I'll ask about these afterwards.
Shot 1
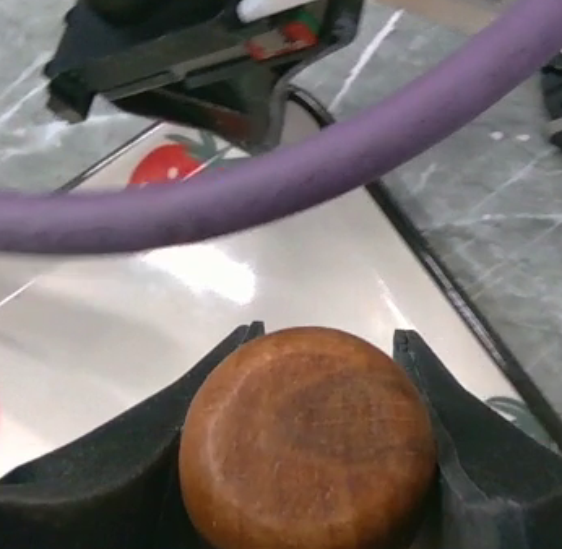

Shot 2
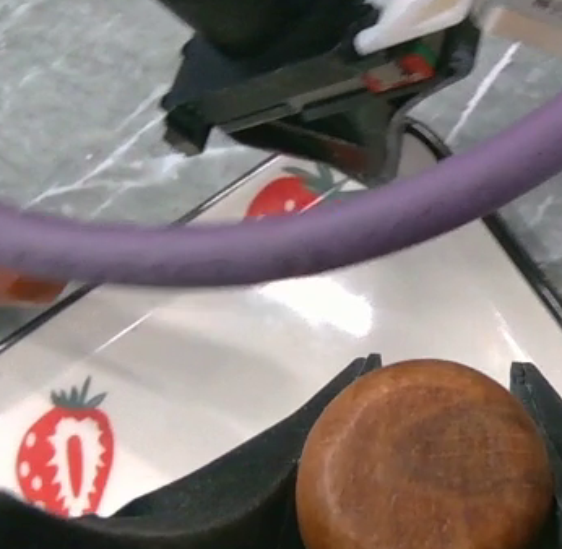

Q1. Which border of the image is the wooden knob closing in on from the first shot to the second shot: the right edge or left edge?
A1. right edge

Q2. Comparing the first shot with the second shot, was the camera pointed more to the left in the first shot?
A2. no

